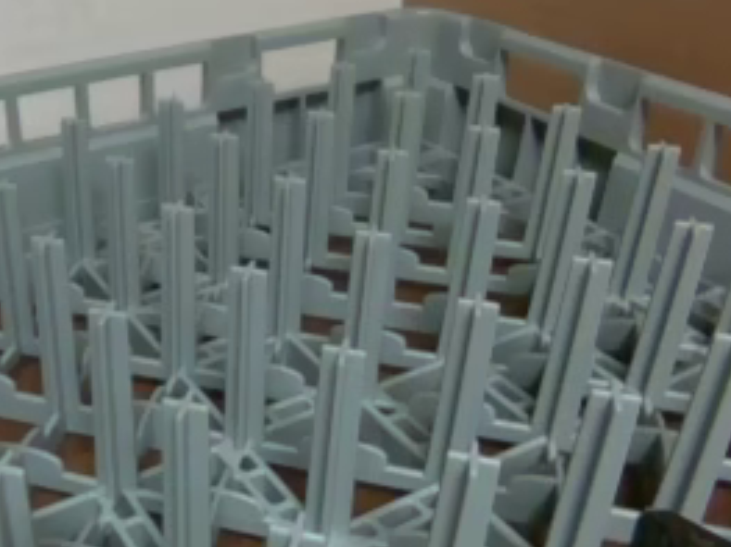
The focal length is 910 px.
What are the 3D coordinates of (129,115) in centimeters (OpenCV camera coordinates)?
(-13.3, -9.0, 49.6)

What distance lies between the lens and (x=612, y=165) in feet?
1.645

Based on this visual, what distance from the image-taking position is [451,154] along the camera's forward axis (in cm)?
57.2

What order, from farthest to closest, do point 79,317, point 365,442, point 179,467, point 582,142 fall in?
point 582,142 → point 79,317 → point 365,442 → point 179,467

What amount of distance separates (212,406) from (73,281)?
0.111 metres

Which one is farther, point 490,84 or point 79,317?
point 490,84

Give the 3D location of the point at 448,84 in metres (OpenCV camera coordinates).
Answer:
(0.047, -0.114, 0.567)

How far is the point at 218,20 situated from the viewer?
0.652m

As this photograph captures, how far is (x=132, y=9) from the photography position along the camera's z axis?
1.991 ft

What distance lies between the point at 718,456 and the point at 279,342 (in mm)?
166

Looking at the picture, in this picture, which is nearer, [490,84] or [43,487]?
[43,487]

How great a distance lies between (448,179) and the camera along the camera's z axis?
1.845 feet

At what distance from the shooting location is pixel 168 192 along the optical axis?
0.467m

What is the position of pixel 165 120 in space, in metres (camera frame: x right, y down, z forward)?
(-0.102, -0.078, 0.452)

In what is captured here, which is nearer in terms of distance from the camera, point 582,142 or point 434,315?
point 434,315

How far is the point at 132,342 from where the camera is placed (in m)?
0.395

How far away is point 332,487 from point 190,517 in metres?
0.052

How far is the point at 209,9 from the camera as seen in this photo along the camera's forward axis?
25.36 inches

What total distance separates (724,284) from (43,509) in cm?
32.6

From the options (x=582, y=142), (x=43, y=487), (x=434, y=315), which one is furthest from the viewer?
(x=582, y=142)

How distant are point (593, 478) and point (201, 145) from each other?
28.6 centimetres

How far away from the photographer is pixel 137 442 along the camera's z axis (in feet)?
1.082

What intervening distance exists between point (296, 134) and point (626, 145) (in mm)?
174
